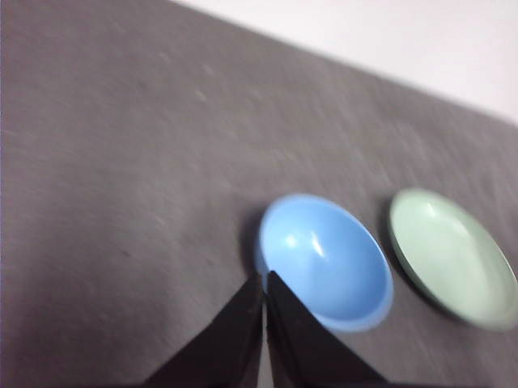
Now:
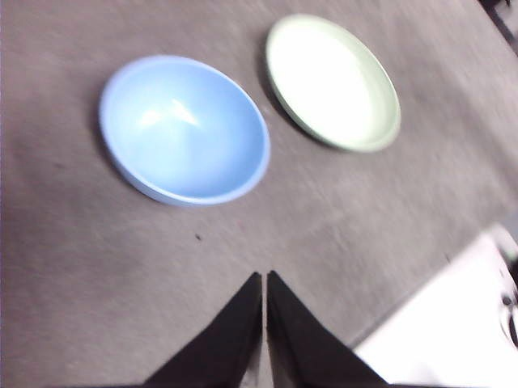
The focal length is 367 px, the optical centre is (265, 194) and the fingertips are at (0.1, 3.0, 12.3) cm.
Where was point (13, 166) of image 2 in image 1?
[178, 254]
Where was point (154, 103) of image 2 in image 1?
[295, 232]
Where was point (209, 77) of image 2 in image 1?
[345, 222]
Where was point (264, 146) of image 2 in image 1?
[386, 290]
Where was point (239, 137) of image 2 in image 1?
[361, 277]
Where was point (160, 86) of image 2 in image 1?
[304, 219]
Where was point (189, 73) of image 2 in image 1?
[330, 215]
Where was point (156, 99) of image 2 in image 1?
[298, 228]
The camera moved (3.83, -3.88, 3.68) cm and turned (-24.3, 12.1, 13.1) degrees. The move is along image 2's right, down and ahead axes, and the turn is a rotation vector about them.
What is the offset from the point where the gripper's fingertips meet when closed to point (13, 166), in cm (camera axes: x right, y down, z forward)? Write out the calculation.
In image 1: (178, 254)
Lens distortion: small
Without the rotation = (178, 254) rotated by (24.3, -12.1, -13.1) degrees = (88, 125)
Shift in x = 88 - 13 = 75 px
Pixels from centre = 88 - 265 = -177 px
Depth = (focal length * move right - pixels from centre * move ahead) / shift = (367 * 3.83 - (-177) * 3.68) / 75 = (1405.61 - (-651.36)) / 75 = 2056.97 / 75 = 27.4 cm
Right of the camera: about -18.6 cm
Down from the camera: about -2.1 cm
Offset = (right, down, depth) - fingertips = (-18.6, -2.1, 27.4) - (0.1, 3.0, 12.3) = (-18.7, -5.1, 15.1) cm
Between the fingers? no
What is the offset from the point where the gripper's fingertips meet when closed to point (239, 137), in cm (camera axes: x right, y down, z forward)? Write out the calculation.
In image 1: (361, 277)
Lens distortion: small
Without the rotation = (361, 277) rotated by (24.3, -12.1, -13.1) degrees = (279, 105)
Shift in x = 279 - 239 = 40 px
Pixels from centre = 279 - 265 = 14 px
Depth = (focal length * move right - pixels from centre * move ahead) / shift = (367 * 3.83 - 14 * 3.68) / 40 = (1405.61 - 51.52) / 40 = 1354.09 / 40 = 33.9 cm
Right of the camera = (x - centre x) * depth / focal length = (239 - 265) * 33.9 / 367 = -2.4 cm
Down from the camera = (y - centre y) * depth / focal length = (137 - 194) * 33.9 / 367 = -5.3 cm
Offset = (right, down, depth) - fingertips = (-2.4, -5.3, 33.9) - (0.1, 3.0, 12.3) = (-2.5, -8.3, 21.6) cm
Between the fingers? no
